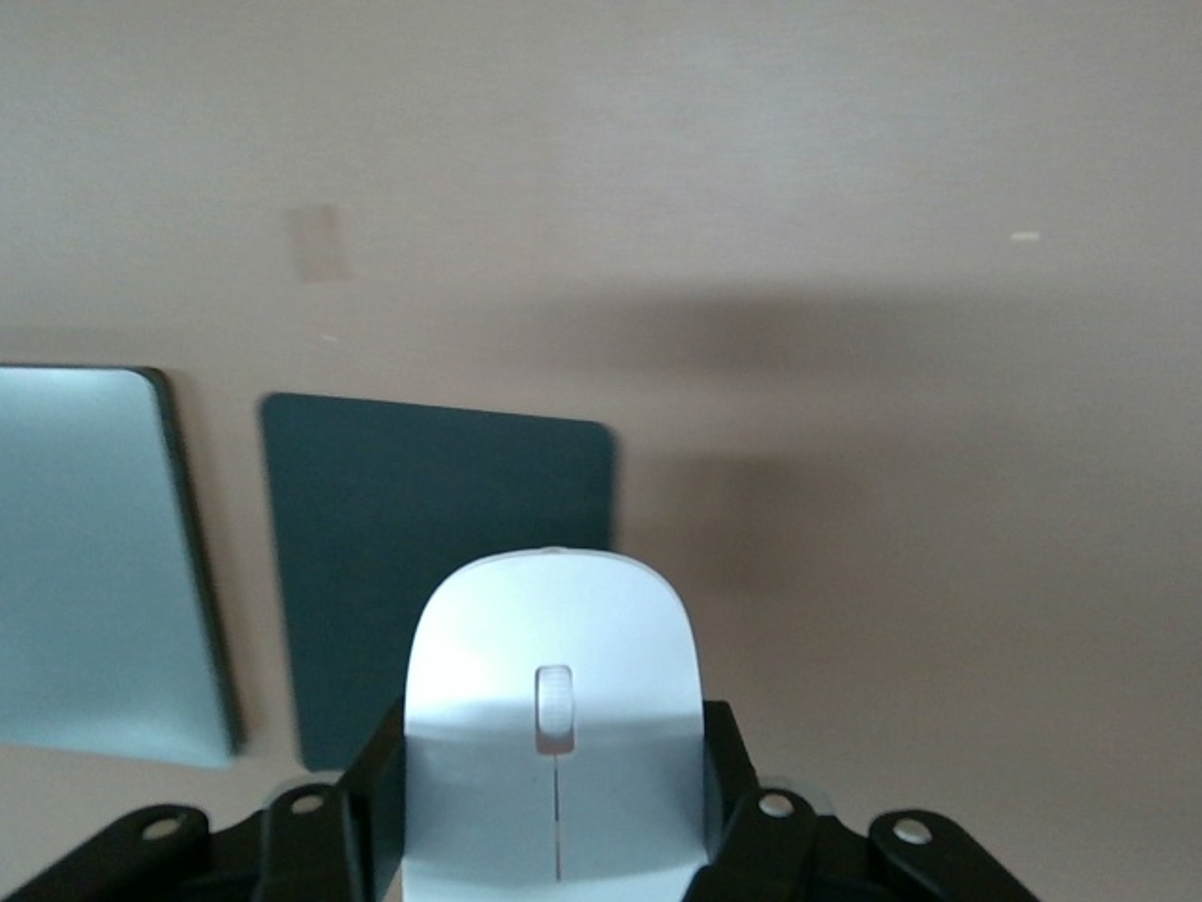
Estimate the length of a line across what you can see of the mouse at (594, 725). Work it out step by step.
True size ≈ 6.0 cm
Edge pixels: (404, 725), (703, 725)
Size in the image = 703 - 404 = 299 px
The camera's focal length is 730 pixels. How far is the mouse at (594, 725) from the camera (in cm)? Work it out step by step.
Depth = focal length · true size / size in the image = 730 · 6.0 / 299 = 14.6 cm
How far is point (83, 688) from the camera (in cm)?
38.3
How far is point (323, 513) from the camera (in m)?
0.33
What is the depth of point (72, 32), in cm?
28.5
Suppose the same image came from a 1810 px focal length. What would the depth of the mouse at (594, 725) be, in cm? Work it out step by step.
Depth = focal length · true size / size in the image = 1810 · 6.0 / 299 = 36.3 cm
